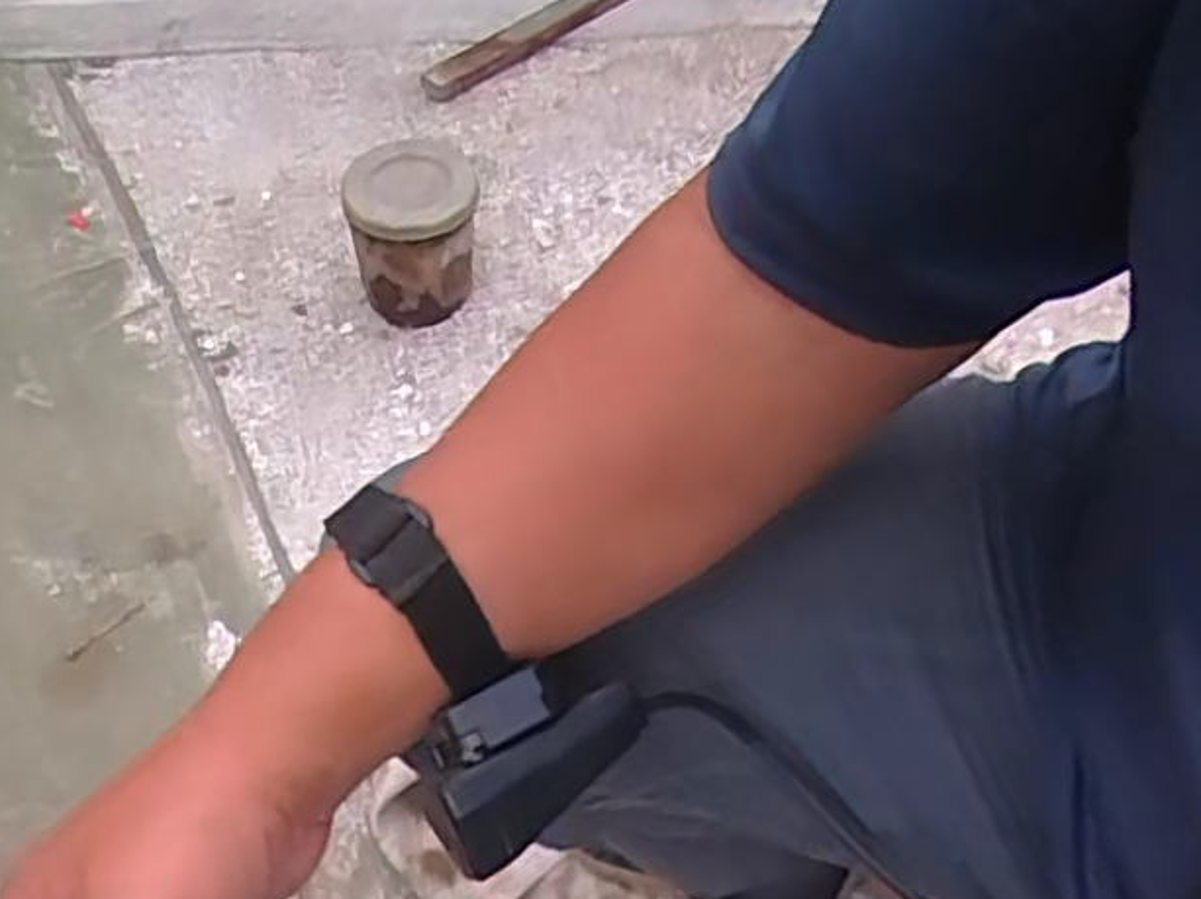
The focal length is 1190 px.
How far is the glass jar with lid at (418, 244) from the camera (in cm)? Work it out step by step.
Edge pixels: (409, 138), (409, 329)
Real size ≈ 18.4 cm
Size in the image = 329 - 138 = 191 px
Depth = focal length * real size / size in the image = 1190 * 18.4 / 191 = 114.6 cm
